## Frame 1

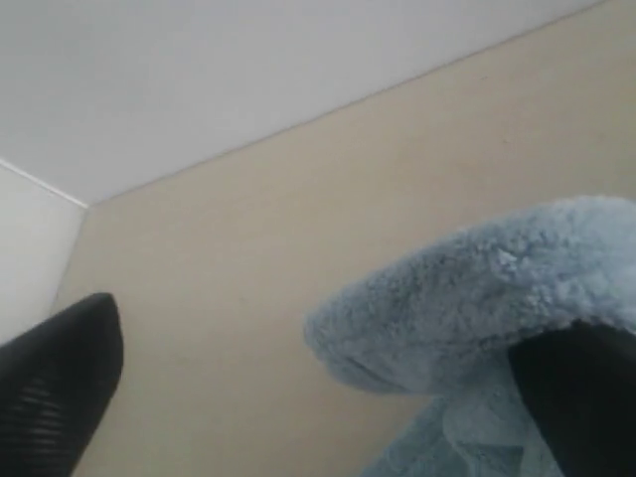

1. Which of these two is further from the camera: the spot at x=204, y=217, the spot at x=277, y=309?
spot at x=204, y=217
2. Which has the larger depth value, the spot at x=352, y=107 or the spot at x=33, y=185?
spot at x=33, y=185
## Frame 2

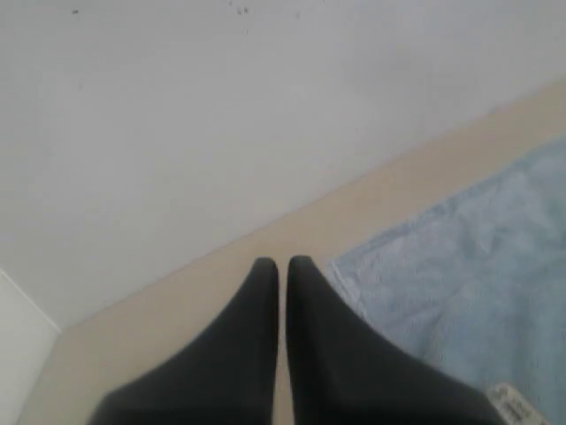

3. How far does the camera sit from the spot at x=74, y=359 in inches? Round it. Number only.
26
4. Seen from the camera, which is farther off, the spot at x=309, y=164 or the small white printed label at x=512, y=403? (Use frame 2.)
spot at x=309, y=164
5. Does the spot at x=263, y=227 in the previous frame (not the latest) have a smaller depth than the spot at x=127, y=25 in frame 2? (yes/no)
Yes.
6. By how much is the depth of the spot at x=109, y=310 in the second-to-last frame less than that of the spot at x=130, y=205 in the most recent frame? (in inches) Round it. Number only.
23
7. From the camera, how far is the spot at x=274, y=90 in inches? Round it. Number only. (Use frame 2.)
25
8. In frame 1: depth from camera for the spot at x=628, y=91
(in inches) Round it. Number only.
11
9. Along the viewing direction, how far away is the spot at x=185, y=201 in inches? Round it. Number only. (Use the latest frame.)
27
